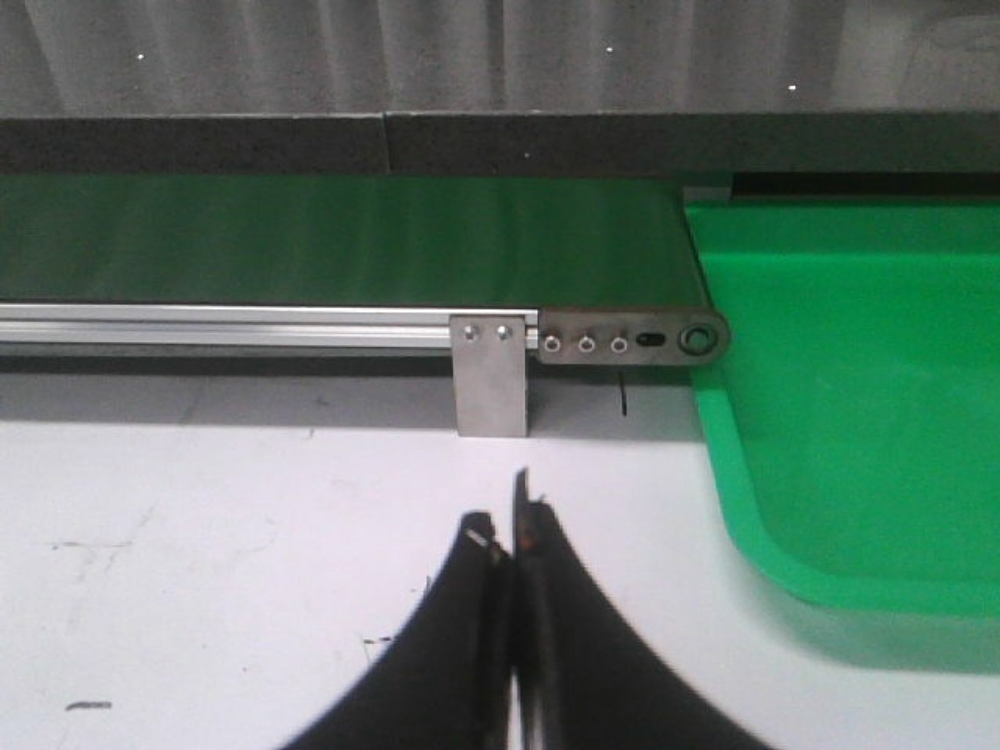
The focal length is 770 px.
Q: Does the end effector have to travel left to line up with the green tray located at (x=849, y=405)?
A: no
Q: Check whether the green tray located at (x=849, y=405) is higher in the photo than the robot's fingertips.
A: yes
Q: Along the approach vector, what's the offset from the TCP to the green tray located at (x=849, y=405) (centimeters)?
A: 24.9
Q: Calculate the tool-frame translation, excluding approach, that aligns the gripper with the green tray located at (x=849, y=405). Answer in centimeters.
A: 16.8 right and 8.4 down
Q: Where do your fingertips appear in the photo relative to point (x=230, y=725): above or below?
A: above
